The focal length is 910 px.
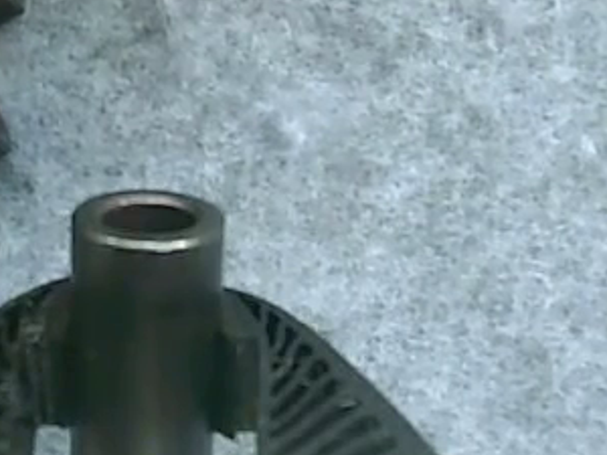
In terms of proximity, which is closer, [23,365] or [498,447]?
[23,365]

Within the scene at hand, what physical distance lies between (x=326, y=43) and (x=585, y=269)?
54mm

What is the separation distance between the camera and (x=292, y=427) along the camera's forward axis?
0.101 meters

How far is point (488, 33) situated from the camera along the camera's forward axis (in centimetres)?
14.7

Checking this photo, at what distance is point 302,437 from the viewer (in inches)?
3.89

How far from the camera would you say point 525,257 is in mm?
147

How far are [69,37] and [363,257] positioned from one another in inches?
2.34

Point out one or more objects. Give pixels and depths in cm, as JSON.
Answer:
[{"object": "black sleeve", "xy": [140, 308], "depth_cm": 10.5}]

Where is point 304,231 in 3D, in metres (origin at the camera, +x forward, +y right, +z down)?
(0.146, 0.000, 0.001)

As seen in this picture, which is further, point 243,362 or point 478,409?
point 478,409

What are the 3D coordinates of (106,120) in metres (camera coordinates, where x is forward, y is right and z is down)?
(0.145, -0.032, -0.017)

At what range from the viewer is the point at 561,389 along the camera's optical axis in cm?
14.7

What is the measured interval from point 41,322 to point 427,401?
64 mm

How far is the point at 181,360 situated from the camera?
0.358 ft

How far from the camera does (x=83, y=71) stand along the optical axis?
0.145 metres

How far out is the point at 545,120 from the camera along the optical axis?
0.147 m

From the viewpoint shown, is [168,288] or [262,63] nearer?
[168,288]

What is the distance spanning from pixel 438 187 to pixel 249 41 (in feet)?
0.126
